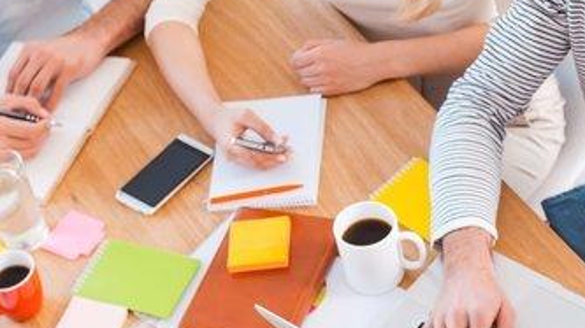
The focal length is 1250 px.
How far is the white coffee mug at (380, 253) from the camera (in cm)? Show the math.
Endpoints: (336, 246), (427, 246)
True size ≈ 12.7 cm
Size in the image = 427 - 336 = 91 px
Distance = focal length · true size / size in the image = 1250 · 12.7 / 91 = 174.5 cm
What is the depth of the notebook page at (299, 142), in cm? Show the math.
Endpoints: (213, 152), (322, 152)
True size ≈ 16.6 cm
Size in the image = 322 - 213 = 109 px
Distance = focal length · true size / size in the image = 1250 · 16.6 / 109 = 190.4 cm
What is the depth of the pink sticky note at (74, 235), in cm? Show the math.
Endpoints: (53, 225), (97, 247)
True size ≈ 7.3 cm
Size in the image = √((97 - 53)² + (247 - 225)²) = 49 px
Distance = focal length · true size / size in the image = 1250 · 7.3 / 49 = 186.2 cm
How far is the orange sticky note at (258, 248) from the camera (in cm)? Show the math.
Endpoints: (226, 244), (290, 244)
True size ≈ 9.0 cm
Size in the image = 290 - 226 = 64 px
Distance = focal length · true size / size in the image = 1250 · 9.0 / 64 = 175.8 cm
